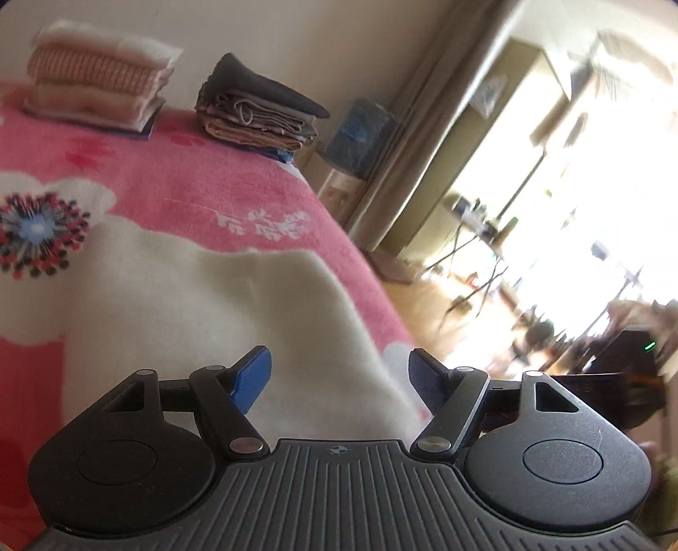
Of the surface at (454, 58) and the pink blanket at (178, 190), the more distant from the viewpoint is the surface at (454, 58).
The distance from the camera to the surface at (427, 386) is 113 millimetres.
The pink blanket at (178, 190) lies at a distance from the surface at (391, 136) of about 1407 millimetres.
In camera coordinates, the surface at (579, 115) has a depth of 1570 millimetres.
